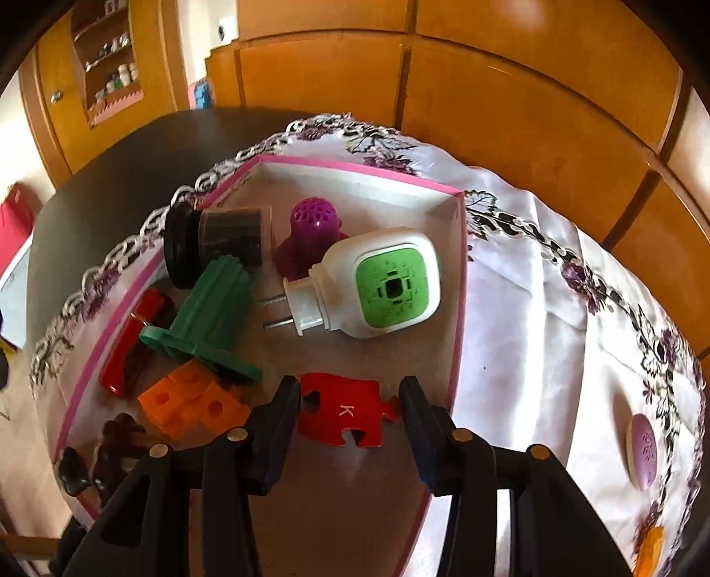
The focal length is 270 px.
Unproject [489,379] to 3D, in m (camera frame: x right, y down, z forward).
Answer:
(0.085, 0.042, 0.146)

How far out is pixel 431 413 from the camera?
0.09 metres

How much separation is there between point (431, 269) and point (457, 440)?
0.267 feet

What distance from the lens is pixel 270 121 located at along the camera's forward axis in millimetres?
366

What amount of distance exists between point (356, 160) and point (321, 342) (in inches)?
8.54

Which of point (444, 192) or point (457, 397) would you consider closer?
point (457, 397)

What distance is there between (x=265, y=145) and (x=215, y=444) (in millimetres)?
347

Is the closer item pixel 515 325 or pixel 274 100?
pixel 515 325

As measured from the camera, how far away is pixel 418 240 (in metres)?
0.12

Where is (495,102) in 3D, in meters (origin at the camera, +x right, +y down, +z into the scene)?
(0.194, -0.276, 0.244)

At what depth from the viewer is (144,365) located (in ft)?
0.43

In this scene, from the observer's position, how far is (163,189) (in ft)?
0.84

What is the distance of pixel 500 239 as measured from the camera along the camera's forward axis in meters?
0.21

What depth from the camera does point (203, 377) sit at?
0.11m

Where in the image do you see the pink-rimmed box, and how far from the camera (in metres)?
(459, 284), 0.143 metres

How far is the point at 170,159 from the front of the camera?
31.1cm

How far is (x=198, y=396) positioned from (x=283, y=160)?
8.20 inches

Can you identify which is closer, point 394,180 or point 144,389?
point 144,389
